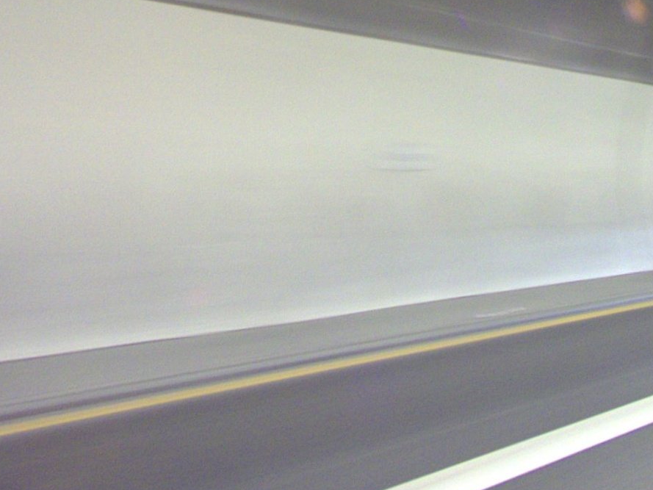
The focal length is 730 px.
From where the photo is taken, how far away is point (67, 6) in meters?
6.23

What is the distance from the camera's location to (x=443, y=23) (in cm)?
847

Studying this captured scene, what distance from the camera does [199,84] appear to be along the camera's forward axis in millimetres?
7092

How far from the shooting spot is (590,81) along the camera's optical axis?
1046cm

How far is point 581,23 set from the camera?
9.82m

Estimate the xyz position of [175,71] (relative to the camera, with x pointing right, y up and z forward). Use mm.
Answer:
(-1414, 1580, 6905)

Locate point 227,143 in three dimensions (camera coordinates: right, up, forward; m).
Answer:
(-0.98, 0.98, 7.36)

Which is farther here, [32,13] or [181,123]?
[181,123]

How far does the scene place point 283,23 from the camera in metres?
7.35

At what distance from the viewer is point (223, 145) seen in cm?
733

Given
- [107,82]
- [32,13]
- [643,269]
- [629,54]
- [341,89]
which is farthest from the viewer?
[643,269]

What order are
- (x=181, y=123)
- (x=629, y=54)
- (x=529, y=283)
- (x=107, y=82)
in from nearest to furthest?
(x=107, y=82), (x=181, y=123), (x=529, y=283), (x=629, y=54)

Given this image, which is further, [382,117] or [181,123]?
[382,117]

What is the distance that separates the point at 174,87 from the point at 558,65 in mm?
5687

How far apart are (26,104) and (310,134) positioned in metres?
2.84

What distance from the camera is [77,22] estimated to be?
630cm

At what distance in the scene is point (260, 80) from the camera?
745 cm

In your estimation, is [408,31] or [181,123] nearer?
[181,123]

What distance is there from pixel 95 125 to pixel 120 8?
1.03 metres

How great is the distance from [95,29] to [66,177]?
126 centimetres

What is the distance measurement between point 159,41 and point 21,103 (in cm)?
129

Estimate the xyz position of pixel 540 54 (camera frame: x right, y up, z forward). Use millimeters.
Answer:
(2932, 2505, 9613)

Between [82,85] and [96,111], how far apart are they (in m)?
0.25
